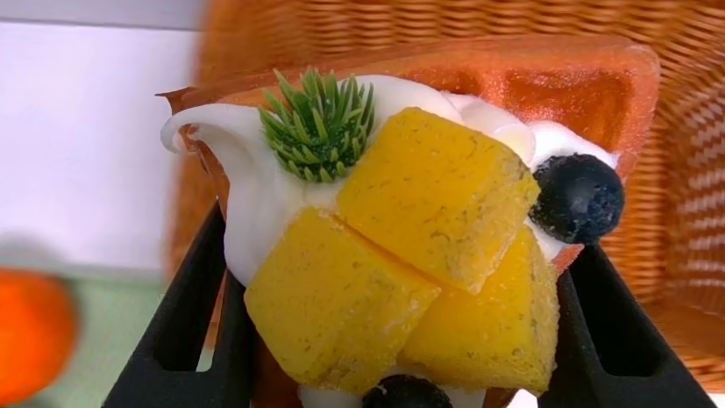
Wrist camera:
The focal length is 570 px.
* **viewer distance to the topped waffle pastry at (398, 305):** 3 in
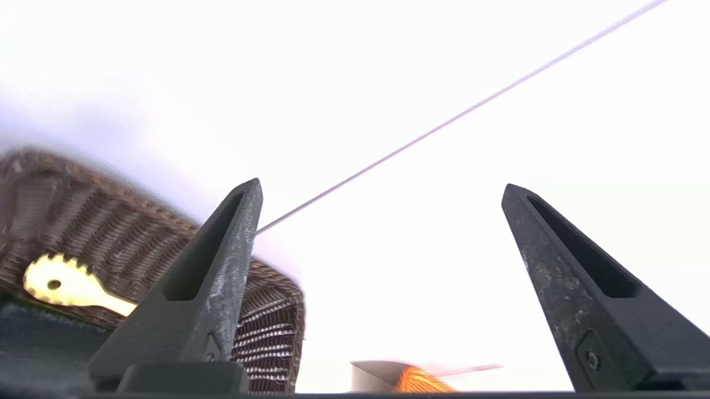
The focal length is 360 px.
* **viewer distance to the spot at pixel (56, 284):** 13 in
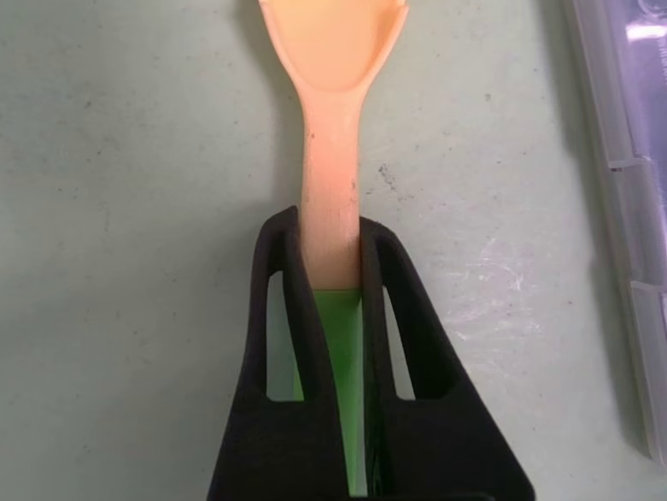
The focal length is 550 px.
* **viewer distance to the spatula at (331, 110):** 5 in
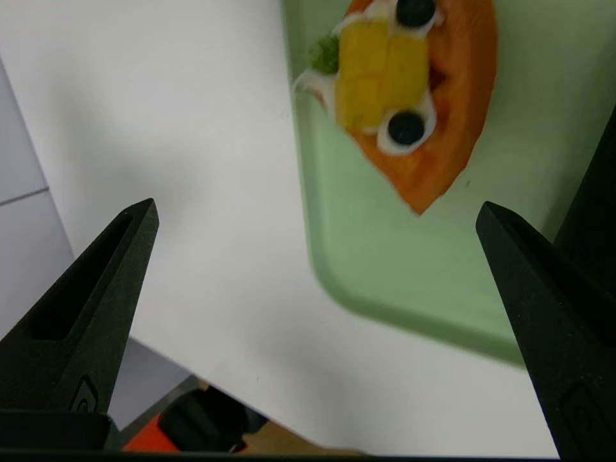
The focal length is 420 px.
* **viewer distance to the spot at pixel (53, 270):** 21 in
